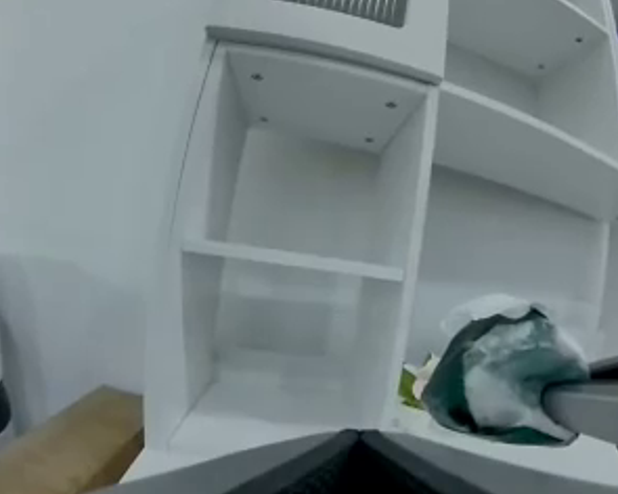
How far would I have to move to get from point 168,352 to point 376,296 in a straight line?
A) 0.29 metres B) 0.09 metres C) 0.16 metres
A
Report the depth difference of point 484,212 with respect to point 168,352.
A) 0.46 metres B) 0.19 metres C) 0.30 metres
C
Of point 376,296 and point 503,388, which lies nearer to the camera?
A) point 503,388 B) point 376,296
A
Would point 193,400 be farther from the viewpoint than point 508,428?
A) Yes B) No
A
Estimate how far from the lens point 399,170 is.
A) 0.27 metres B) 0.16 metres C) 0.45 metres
C
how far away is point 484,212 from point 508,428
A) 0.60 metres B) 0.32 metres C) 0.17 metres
A
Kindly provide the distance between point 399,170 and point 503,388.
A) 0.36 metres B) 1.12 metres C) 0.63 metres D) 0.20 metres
A
